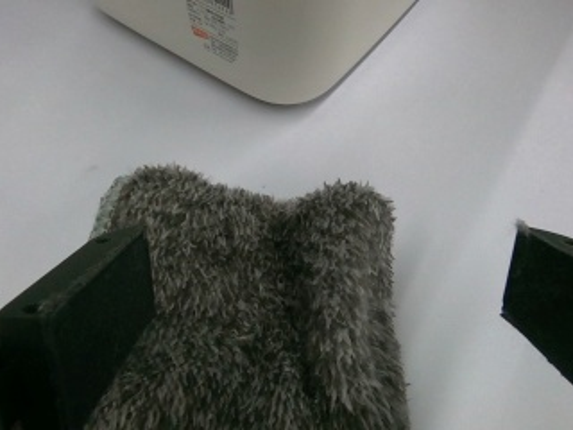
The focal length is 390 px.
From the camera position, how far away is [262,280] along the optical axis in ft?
0.48

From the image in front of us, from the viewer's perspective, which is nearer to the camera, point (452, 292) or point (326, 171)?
point (452, 292)

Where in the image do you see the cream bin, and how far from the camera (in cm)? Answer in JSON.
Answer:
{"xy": [290, 45], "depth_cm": 16.4}

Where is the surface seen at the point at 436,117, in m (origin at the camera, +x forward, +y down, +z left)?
(0.209, -0.053, -0.081)

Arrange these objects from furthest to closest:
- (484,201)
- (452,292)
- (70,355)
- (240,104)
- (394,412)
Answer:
(240,104) → (484,201) → (452,292) → (394,412) → (70,355)

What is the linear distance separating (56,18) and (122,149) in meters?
0.11

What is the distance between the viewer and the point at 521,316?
0.290 ft

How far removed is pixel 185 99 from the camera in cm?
20.9

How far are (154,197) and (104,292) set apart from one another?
0.07m

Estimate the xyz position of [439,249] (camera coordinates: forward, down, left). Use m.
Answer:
(0.172, 0.016, -0.068)

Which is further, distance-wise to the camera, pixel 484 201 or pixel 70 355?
pixel 484 201

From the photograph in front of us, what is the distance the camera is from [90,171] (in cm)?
18.6

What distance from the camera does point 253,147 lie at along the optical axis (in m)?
0.20

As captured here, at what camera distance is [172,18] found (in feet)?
0.61

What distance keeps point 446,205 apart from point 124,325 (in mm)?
153

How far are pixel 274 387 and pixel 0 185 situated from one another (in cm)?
15.7

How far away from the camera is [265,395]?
0.388 feet

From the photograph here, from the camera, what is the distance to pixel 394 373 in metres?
0.13
